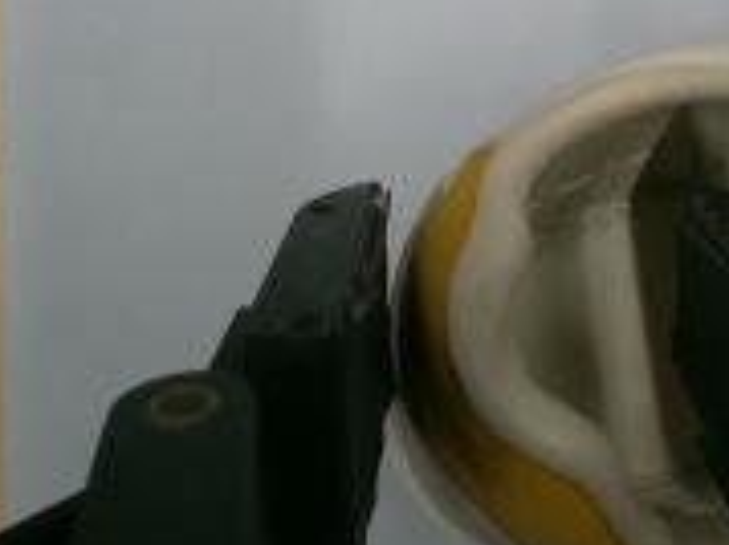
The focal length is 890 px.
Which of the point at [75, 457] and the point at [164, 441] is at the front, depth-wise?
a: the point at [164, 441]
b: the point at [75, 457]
a
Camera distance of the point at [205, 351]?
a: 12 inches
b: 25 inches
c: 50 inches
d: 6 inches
d
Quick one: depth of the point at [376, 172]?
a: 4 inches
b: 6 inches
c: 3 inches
b
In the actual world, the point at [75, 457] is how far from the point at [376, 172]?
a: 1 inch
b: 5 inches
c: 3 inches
c
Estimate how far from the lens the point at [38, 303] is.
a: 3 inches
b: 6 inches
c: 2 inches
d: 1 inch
b
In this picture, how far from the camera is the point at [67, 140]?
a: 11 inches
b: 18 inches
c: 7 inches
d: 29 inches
c
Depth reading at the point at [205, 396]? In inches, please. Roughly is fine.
3 inches
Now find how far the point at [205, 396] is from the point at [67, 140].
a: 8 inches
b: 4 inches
b
